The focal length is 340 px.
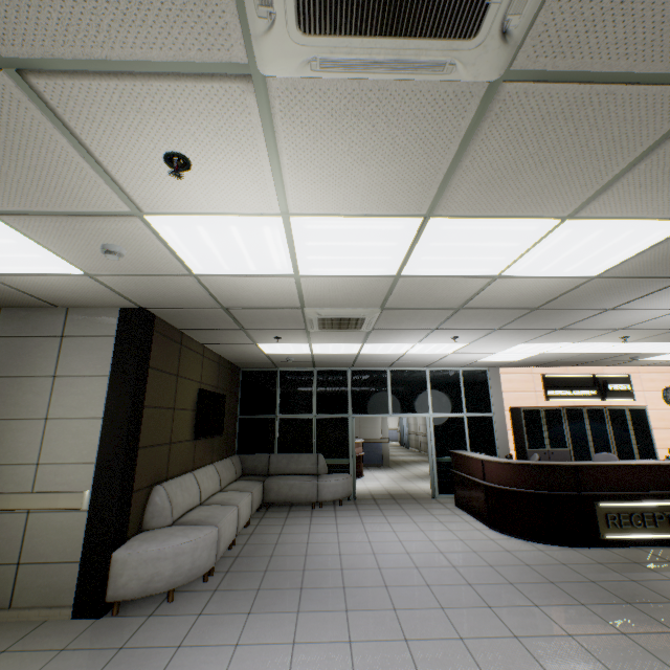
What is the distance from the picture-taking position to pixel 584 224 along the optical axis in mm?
2463

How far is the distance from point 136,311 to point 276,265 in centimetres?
225

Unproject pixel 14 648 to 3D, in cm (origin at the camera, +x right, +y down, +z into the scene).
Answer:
(-281, 274, 293)

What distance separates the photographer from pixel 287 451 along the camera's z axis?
859cm

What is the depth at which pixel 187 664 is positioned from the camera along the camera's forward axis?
8.93 feet

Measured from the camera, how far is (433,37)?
1195 millimetres

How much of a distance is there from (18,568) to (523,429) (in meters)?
9.34

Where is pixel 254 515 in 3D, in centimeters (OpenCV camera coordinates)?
(-167, 376, 698)

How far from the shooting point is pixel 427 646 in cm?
291

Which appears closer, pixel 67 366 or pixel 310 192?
pixel 310 192

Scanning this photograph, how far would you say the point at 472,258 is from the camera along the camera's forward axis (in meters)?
2.96

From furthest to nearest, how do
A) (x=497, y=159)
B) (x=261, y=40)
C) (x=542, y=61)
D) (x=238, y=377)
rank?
(x=238, y=377), (x=497, y=159), (x=542, y=61), (x=261, y=40)

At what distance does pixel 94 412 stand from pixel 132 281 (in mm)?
1696

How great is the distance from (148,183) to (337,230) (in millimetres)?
1254

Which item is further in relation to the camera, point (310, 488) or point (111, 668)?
point (310, 488)

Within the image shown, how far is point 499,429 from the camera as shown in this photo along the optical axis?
882 centimetres

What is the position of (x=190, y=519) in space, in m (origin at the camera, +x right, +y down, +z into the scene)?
(-1.95, 2.48, 4.50)

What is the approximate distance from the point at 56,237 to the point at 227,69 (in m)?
2.11

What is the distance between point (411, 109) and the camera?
5.04 ft

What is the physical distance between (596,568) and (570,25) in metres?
5.83

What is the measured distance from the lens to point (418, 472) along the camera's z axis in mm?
12422

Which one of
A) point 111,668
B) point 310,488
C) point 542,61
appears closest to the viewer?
point 542,61

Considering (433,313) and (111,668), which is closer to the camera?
(111,668)
